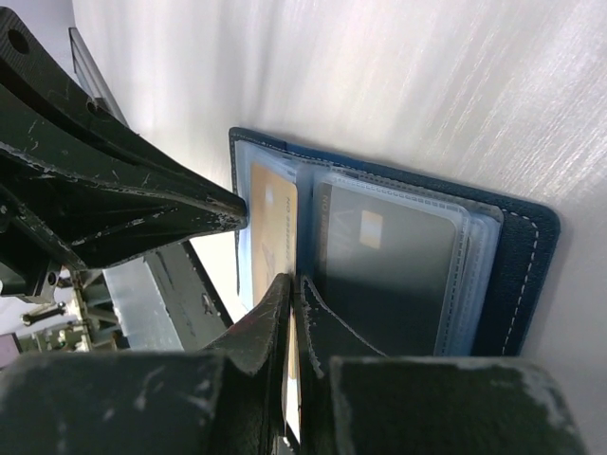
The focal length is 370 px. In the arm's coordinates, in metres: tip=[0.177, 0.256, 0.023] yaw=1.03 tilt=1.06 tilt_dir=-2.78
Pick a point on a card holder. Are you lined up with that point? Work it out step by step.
Card holder: pixel (529, 225)
Going straight down, the gripper lands at: (322, 272)
Gap right in the image ≈ 0.078 m
Gap up in the image ≈ 0.040 m
Image right, in the arm's axes = (cos(yaw), sin(yaw)) = (cos(1.03), sin(1.03)) = (0.515, 0.857)
Image up, in the arm's axes = (-sin(yaw), cos(yaw)) = (-0.857, 0.515)
Move = gap right × image right + gap up × image up = 0.078 × (0.515, 0.857) + 0.040 × (-0.857, 0.515) = (0.006, 0.087) m
Goal = tip + move = (0.177, 0.256) + (0.006, 0.087) = (0.183, 0.343) m
Length of the move = √(0.006² + 0.087²) = 0.087 m
Lined up (within 0.02 m)? 0.087 ≥ 0.02, so no
